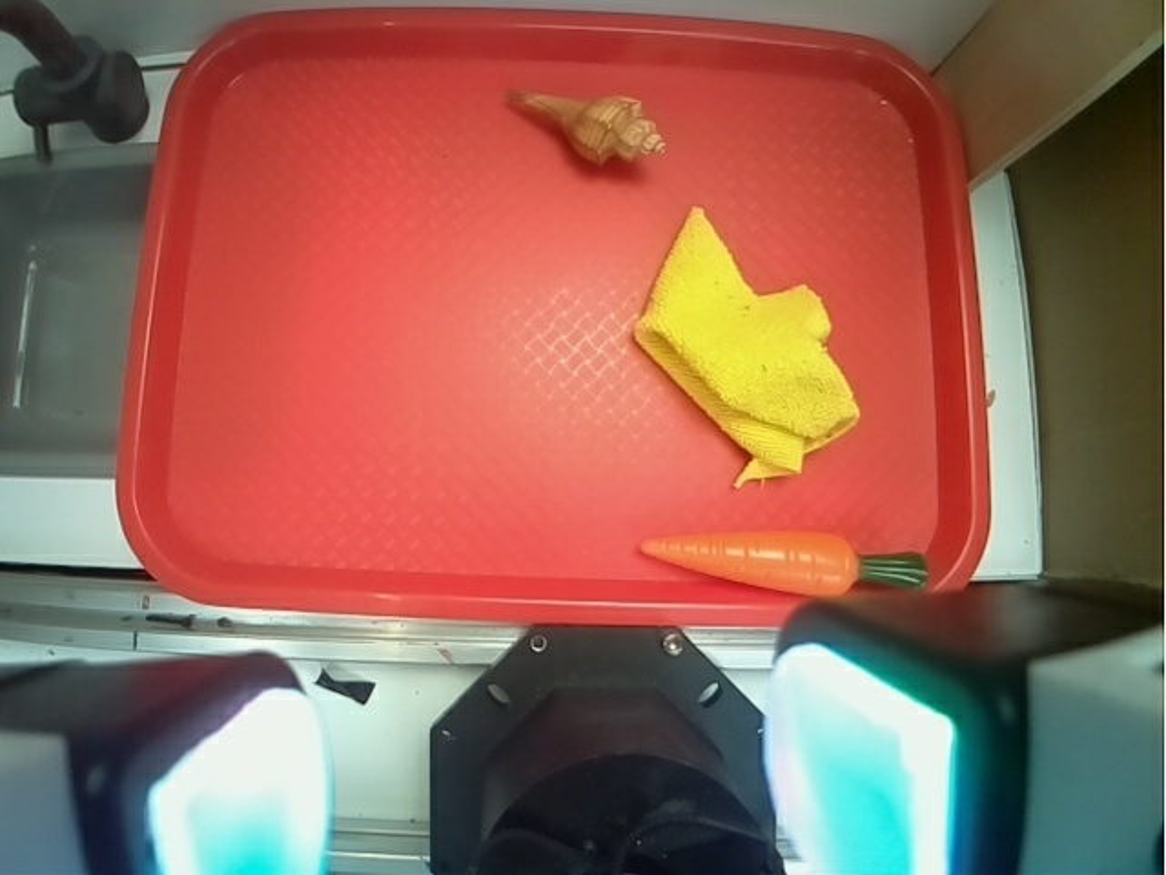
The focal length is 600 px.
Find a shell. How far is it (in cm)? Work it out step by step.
Position in the image: (593, 124)
Endpoints: (586, 161), (588, 101)
Span in pixels = √((588 − 586)² + (161 − 101)²) = 60 px
Actual span ≈ 2.7 cm
Depth = focal length × actual span ÷ span in pixels = 600 × 2.7 ÷ 60 = 27.0 cm
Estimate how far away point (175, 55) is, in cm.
31.5
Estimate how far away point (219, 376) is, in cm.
28.8
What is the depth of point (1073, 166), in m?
0.271
